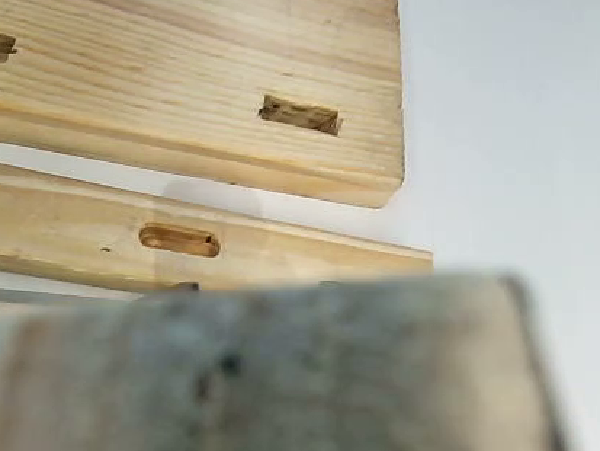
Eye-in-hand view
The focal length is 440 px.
| distance camera to the point at [67, 272] | 14 cm |
| the point at [125, 242] ↔ the point at [169, 325] distance | 10 cm |
| the point at [125, 242] depth | 15 cm |
| sensor-to-point at [343, 165] distance | 18 cm |
